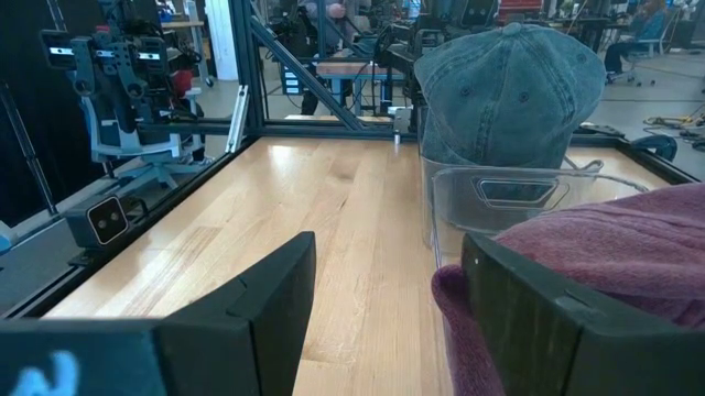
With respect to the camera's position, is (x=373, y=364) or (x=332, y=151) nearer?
(x=373, y=364)

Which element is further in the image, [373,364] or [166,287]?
[166,287]

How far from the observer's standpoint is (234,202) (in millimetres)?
508

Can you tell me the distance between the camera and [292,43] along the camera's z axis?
244.7 centimetres

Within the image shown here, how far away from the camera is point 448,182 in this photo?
1.094 ft

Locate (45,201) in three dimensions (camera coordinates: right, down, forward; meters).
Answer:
(-2.179, 0.016, 2.541)

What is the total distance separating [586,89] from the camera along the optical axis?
0.346m

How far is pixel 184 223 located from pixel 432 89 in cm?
34.4

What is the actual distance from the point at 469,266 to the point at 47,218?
3321 millimetres

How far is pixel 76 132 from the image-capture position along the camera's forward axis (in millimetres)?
2734

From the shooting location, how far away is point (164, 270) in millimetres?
374

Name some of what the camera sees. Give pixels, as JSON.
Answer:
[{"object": "maroon hat", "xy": [595, 254]}]

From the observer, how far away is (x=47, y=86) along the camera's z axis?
2487 mm

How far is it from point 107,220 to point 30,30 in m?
2.941

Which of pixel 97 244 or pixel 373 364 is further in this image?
pixel 97 244

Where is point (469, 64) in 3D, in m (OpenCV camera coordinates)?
(0.122, -0.138, 0.365)

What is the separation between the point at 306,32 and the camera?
2629 mm

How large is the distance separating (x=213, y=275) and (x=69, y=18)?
330.3 cm
